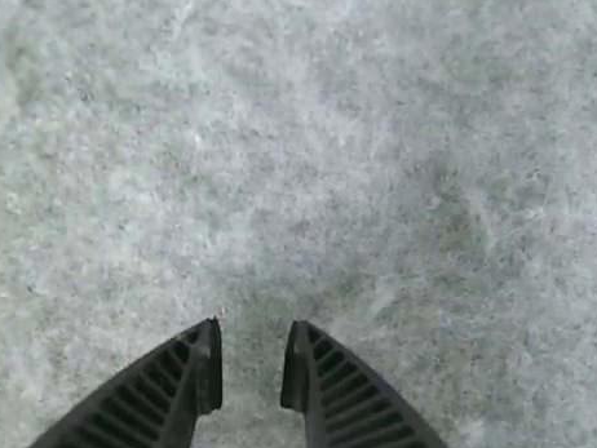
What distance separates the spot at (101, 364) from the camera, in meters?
0.143
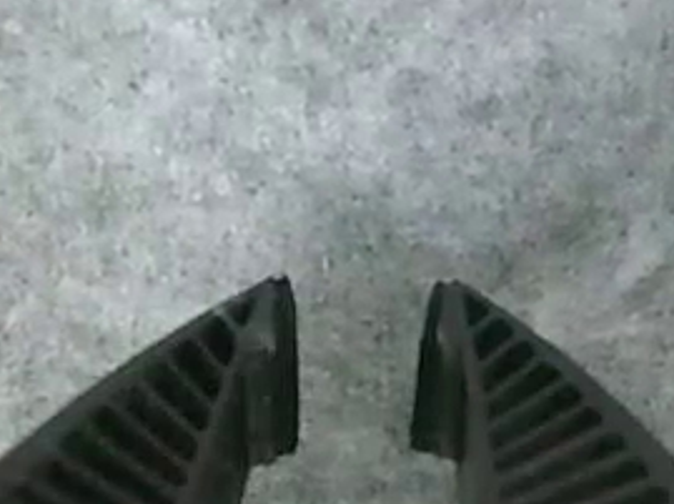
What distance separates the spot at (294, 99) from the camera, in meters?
0.150
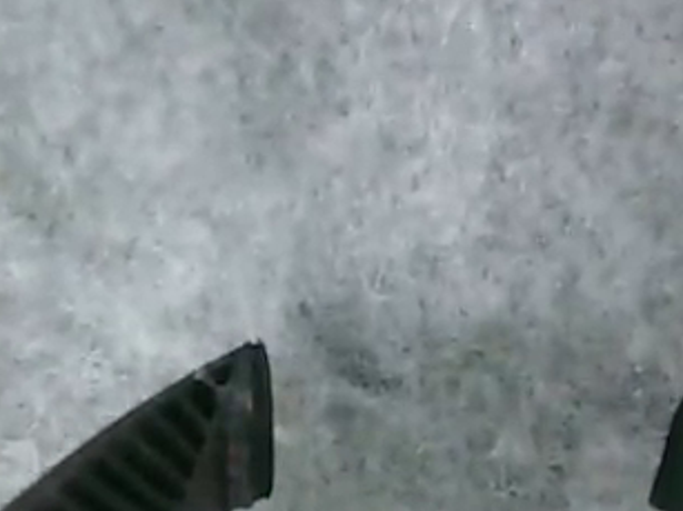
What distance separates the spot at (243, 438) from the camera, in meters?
0.116
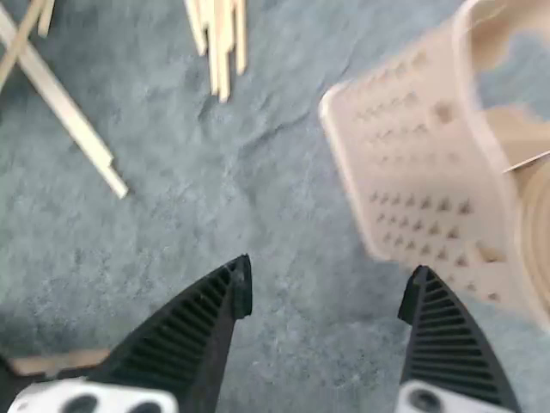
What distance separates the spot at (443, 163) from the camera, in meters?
0.181
